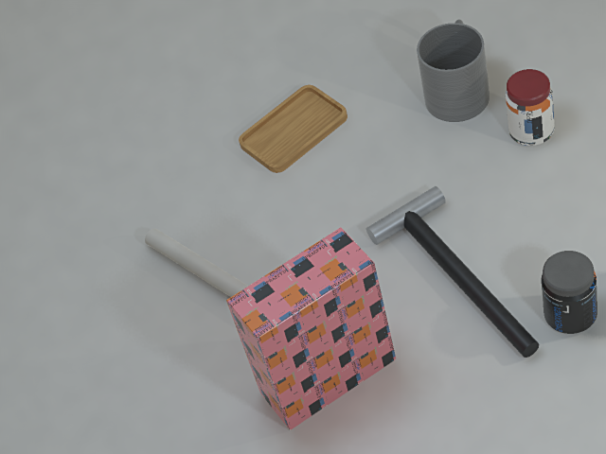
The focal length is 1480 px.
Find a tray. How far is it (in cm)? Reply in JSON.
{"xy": [293, 128], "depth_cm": 211.5}
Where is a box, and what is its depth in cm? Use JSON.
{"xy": [313, 327], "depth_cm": 170.3}
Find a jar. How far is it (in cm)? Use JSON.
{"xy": [569, 292], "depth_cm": 175.7}
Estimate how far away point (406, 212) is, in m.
1.957
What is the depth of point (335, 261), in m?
1.701
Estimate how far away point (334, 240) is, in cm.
171.9
